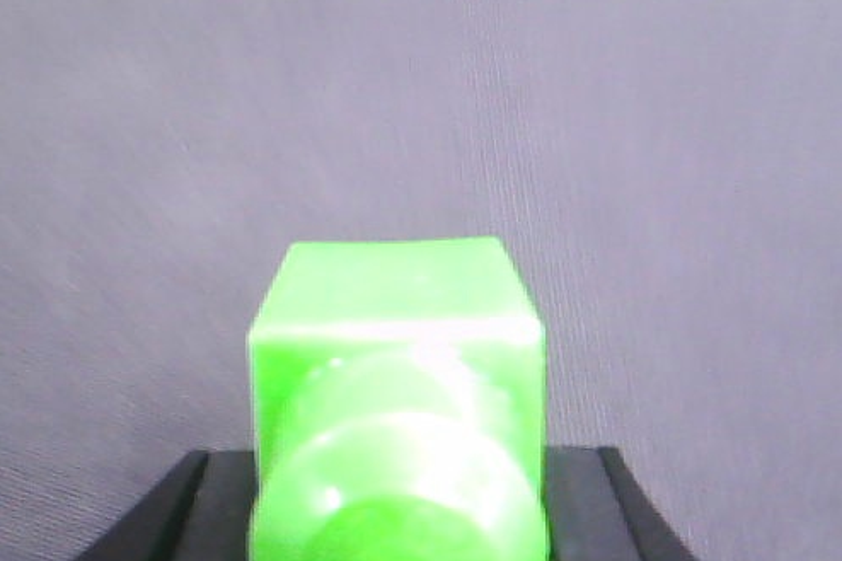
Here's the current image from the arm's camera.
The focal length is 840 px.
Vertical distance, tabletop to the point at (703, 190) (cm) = 0.0
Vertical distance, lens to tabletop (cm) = 26.7
